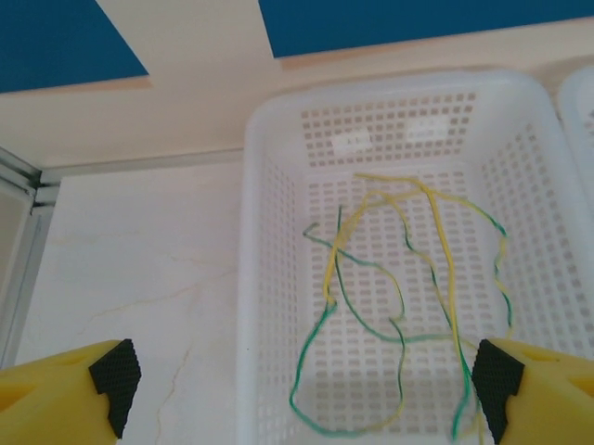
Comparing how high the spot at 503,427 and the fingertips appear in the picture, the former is lower.
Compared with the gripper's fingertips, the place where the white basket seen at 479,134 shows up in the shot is higher.
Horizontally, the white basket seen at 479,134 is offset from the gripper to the right.
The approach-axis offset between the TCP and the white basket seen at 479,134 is 29.5 cm.
